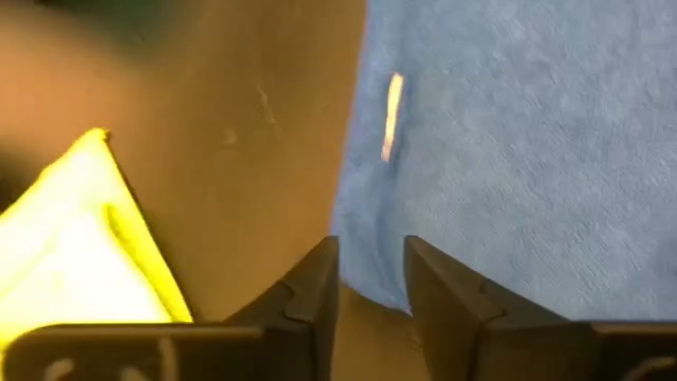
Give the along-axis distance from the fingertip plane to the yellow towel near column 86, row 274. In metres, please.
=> Roughly 0.047 metres.
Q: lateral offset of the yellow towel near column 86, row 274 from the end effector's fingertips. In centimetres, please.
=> Best guess: 13.7 centimetres to the left.
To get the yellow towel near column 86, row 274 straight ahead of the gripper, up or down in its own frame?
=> Move the gripper down.
